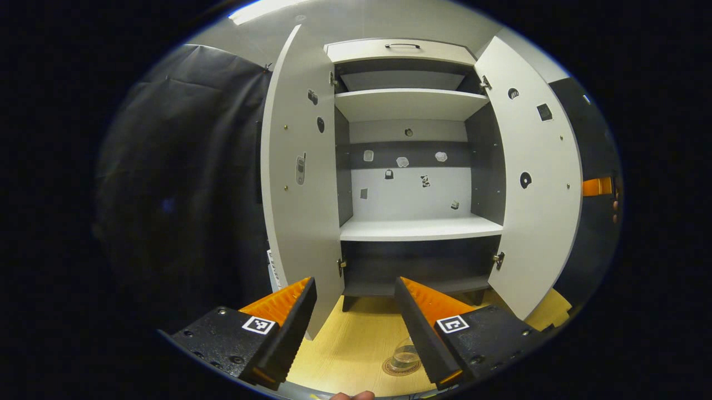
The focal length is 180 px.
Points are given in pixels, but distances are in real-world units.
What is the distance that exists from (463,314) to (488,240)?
1.752 feet

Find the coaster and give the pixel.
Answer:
[401,367]

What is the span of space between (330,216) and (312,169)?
13.3 cm

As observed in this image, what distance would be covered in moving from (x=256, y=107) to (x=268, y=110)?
2.356 feet

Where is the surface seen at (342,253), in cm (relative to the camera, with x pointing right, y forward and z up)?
(-3.6, 46.6, -15.7)

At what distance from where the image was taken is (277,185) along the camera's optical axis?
0.662 ft

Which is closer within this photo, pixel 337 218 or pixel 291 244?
pixel 291 244

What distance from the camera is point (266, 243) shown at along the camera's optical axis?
0.772m

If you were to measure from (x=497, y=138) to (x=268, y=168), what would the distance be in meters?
0.578

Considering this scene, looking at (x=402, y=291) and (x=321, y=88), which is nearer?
(x=402, y=291)

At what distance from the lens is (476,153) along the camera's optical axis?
0.532 meters

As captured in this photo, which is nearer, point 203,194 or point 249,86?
point 203,194

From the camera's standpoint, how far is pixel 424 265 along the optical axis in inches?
22.50

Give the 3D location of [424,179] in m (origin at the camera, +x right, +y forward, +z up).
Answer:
(0.268, 0.645, 0.104)

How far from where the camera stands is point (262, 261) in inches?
29.56

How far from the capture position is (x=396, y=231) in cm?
45.9

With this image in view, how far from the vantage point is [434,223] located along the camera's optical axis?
0.522 meters

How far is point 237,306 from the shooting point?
0.587 m
